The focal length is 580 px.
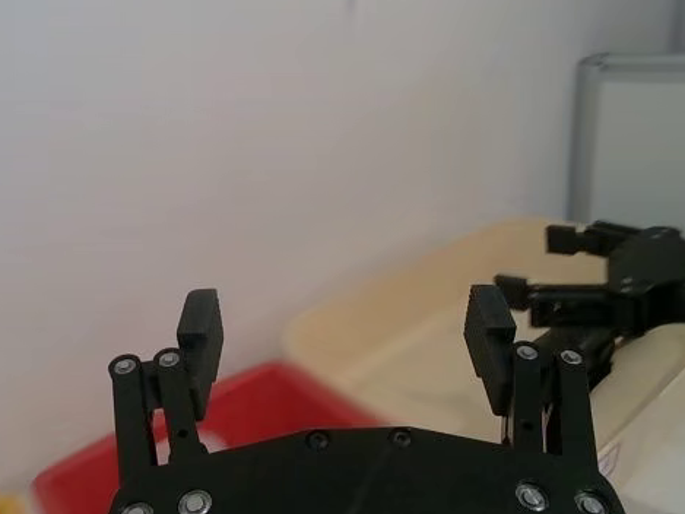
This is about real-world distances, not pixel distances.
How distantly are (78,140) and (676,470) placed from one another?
0.467m

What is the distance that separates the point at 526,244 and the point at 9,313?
1.606ft

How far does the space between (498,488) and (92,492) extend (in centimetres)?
31.3

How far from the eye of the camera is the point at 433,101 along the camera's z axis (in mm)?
591

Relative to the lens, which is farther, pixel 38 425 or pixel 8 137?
pixel 38 425

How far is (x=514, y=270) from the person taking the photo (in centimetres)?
64.2

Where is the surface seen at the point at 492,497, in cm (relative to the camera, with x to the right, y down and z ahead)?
(2.8, 4.5, 10.9)

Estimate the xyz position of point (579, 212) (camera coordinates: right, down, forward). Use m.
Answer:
(0.338, -0.064, 0.826)

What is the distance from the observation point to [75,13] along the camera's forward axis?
35.6cm

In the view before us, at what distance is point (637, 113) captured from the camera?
2.374 ft

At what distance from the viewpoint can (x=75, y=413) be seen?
42.7 centimetres

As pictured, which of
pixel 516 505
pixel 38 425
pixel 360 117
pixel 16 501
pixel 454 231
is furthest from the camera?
pixel 454 231

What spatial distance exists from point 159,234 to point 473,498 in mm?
371

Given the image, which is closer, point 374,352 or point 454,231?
point 374,352

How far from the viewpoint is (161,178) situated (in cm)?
42.4

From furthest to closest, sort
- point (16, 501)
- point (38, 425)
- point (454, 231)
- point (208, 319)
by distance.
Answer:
point (454, 231) → point (38, 425) → point (16, 501) → point (208, 319)

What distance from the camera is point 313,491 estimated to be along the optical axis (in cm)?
11.1

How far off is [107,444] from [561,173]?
667 millimetres

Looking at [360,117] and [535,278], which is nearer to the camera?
[360,117]

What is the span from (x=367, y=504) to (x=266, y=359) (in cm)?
43.9

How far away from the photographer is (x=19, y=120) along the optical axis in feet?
1.152

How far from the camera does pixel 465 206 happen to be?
673mm

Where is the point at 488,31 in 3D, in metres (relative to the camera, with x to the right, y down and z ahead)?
(0.157, -0.242, 0.615)
